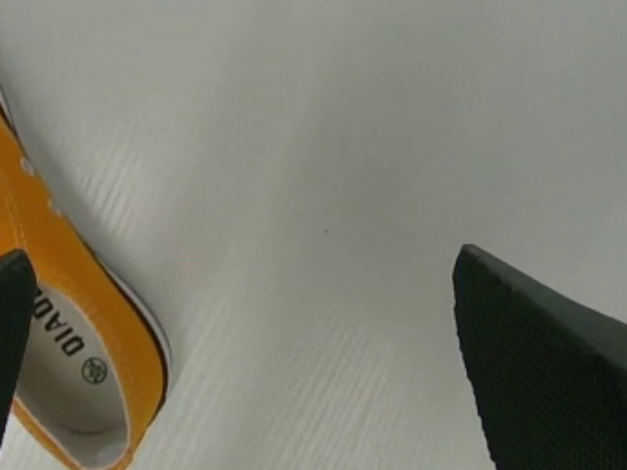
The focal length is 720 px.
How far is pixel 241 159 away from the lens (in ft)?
1.07

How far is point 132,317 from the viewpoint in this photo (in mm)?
285

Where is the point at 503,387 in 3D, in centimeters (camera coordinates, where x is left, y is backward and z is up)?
(-3.1, -12.4, -2.5)

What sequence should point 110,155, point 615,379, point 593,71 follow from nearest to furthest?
point 615,379, point 110,155, point 593,71

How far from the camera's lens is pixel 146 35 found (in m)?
0.32

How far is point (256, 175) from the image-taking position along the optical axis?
329 millimetres

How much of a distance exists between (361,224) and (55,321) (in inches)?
5.68

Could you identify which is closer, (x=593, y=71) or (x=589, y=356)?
(x=589, y=356)

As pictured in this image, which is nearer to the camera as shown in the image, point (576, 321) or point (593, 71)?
point (576, 321)

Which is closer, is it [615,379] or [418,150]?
[615,379]

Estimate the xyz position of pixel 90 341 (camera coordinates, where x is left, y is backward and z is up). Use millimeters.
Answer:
(96, -302, -45)

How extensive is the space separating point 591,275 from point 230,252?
0.17 m

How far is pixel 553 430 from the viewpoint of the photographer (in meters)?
0.11

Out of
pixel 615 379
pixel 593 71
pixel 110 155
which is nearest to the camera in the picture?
pixel 615 379

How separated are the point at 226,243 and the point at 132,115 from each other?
0.239ft

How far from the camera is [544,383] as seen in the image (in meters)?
0.11

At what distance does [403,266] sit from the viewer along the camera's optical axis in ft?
1.13

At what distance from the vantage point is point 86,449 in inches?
10.77

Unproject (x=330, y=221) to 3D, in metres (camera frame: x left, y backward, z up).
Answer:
(-0.007, -0.336, 0.007)

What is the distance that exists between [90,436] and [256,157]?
0.14 m

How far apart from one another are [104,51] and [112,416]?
0.16m

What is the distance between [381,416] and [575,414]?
10.05 inches

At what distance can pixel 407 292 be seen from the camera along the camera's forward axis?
34.4 centimetres
